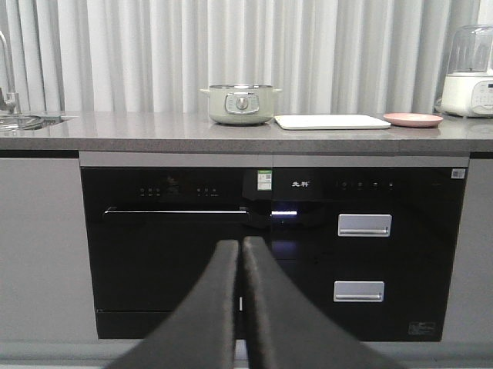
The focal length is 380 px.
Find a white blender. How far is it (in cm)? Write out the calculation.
Pixel: (467, 86)
Endpoints: (466, 25), (466, 116)
Size in pixels = 116 − 25 = 91 px
Real size ≈ 37.0 cm
Distance from the camera = focal length × real size ÷ size in pixels = 380 × 37.0 ÷ 91 = 154.5 cm
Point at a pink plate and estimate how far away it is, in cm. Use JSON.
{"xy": [406, 119], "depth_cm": 129.6}
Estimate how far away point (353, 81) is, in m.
1.680
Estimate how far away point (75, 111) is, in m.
1.755
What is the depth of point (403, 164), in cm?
114.9
